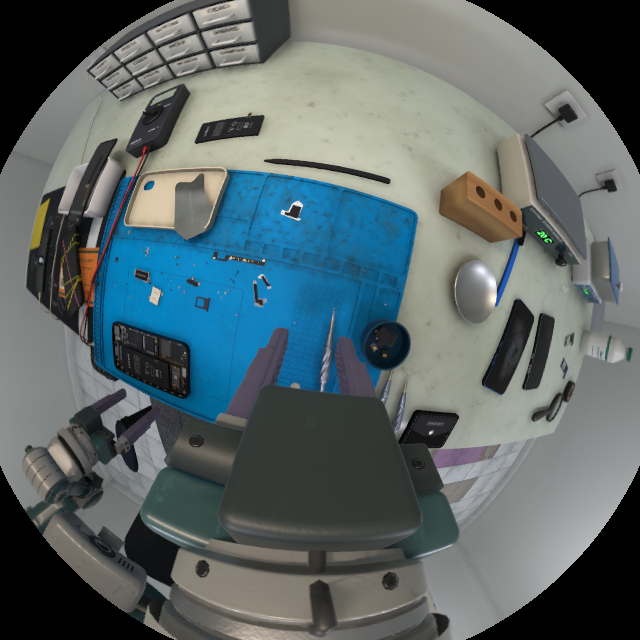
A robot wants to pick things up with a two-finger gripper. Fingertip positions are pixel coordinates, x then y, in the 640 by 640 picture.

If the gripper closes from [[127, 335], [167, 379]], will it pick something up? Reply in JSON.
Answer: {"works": false, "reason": "slips"}

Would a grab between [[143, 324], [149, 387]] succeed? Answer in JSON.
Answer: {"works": true}

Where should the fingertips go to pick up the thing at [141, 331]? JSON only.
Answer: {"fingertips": [[146, 325], [148, 387]]}

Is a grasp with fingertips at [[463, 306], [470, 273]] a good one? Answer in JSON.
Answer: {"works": false, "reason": "misses"}

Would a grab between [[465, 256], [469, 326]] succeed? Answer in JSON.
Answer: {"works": true}

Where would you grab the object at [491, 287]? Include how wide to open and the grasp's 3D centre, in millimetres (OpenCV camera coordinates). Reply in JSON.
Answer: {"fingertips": [[472, 256], [472, 326]], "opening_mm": 90, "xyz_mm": [196, -36, 220]}

